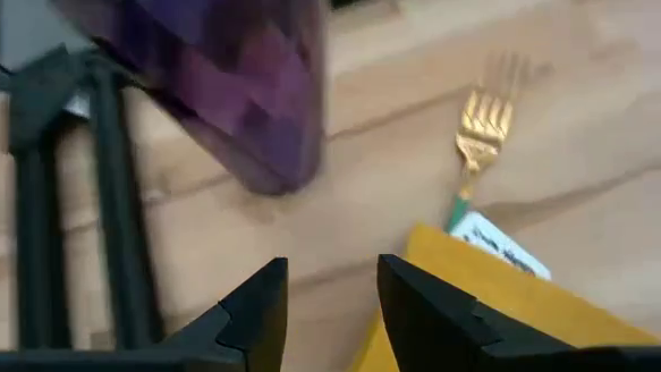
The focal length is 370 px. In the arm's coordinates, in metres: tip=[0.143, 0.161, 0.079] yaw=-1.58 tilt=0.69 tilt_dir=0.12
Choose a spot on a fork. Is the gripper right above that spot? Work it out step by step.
Fork: at (483, 125)
Going straight down, the gripper lands at: (339, 301)
Offset right in the picture ≈ 0.090 m
Offset up in the picture ≈ 0.101 m
Picture right, in the arm's axes = (cos(yaw), sin(yaw)) = (cos(-1.58), sin(-1.58)) = (-0.009, -1.000)
Picture up, in the arm's axes = (-sin(yaw), cos(yaw)) = (1.000, -0.009)
Move = offset right × picture right + offset up × picture up = 0.090 × (-0.009, -1.000) + 0.101 × (1.000, -0.009) = (0.100, -0.091) m
Target = tip + move = (0.143, 0.161) + (0.100, -0.091) = (0.243, 0.070) m
Distance to move = √(0.100² + (-0.091)²) = 0.135 m
Lined up (within 0.02 m)? 0.135 ≥ 0.02, so no
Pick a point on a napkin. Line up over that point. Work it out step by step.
Napkin: at (480, 281)
Going straight down, the gripper lands at: (339, 301)
Offset right in the picture ≈ 0.070 m
Offset up in the picture ≈ 0.007 m
Picture right, in the arm's axes = (cos(yaw), sin(yaw)) = (cos(-1.58), sin(-1.58)) = (-0.009, -1.000)
Picture up, in the arm's axes = (-sin(yaw), cos(yaw)) = (1.000, -0.009)
Move = offset right × picture right + offset up × picture up = 0.070 × (-0.009, -1.000) + 0.007 × (1.000, -0.009) = (0.006, -0.070) m
Target = tip + move = (0.143, 0.161) + (0.006, -0.070) = (0.149, 0.091) m
Distance to move = √(0.006² + (-0.070)²) = 0.070 m
Lined up before the move (within 0.02 m)? 0.070 ≥ 0.02, so no
